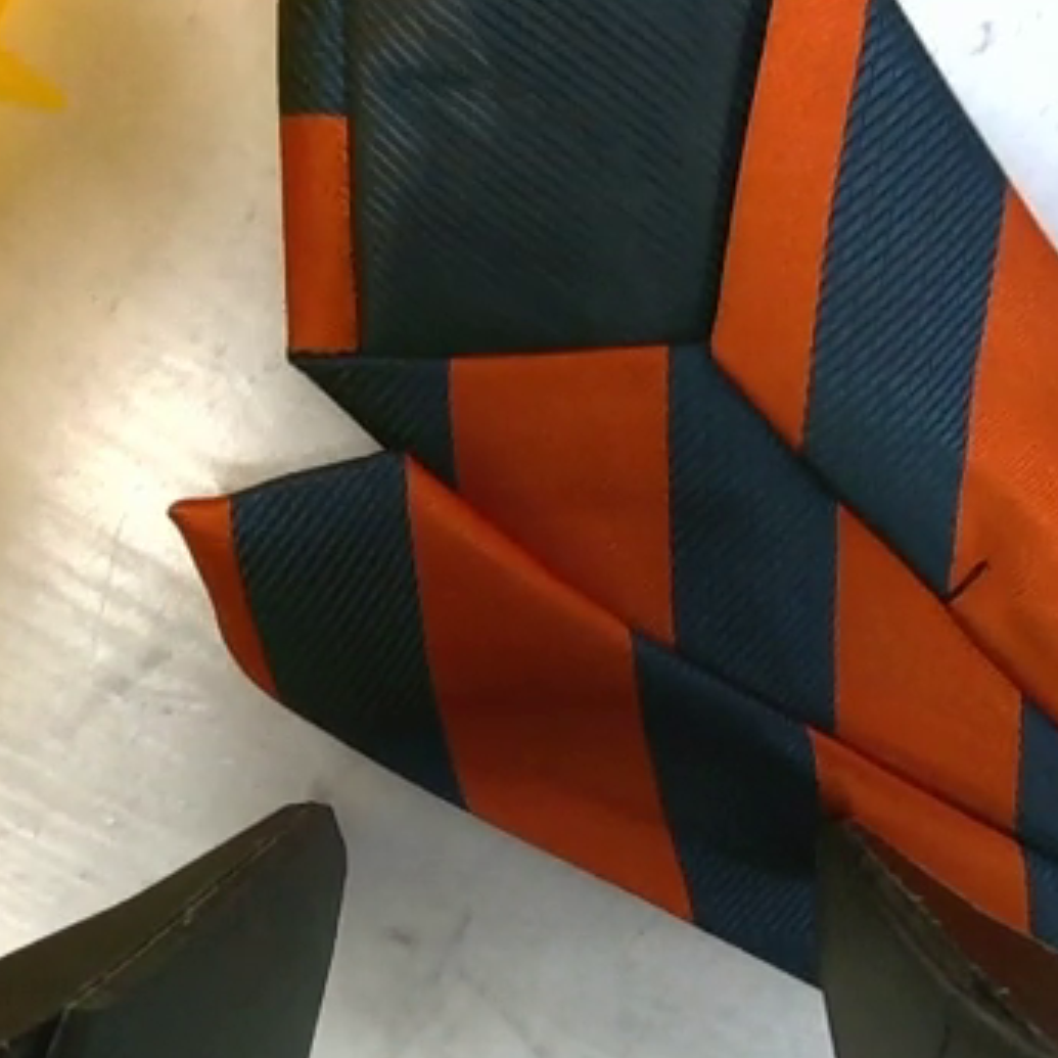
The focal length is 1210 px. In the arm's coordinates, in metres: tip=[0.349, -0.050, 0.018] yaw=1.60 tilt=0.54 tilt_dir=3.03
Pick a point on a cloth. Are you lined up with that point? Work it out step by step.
Cloth: at (780, 513)
Where the gripper would land: (572, 837)
Error right in the picture: about 0.023 m
Error up in the picture: about 0.041 m
Picture right, in the arm's axes = (cos(yaw), sin(yaw)) = (cos(1.60), sin(1.60)) = (-0.029, 1.000)
Picture up, in the arm's axes = (-sin(yaw), cos(yaw)) = (-1.000, -0.029)
Move = error right * picture right + error up * picture up = 0.023 * (-0.029, 1.000) + 0.041 * (-1.000, -0.029) = (-0.042, 0.022) m
Target = tip + move = (0.349, -0.050) + (-0.042, 0.022) = (0.307, -0.028) m
Length of the move = sqrt((-0.042)^2 + 0.022^2) = 0.047 m
Lined up (within 0.02 m)? 0.047 >= 0.02, so no
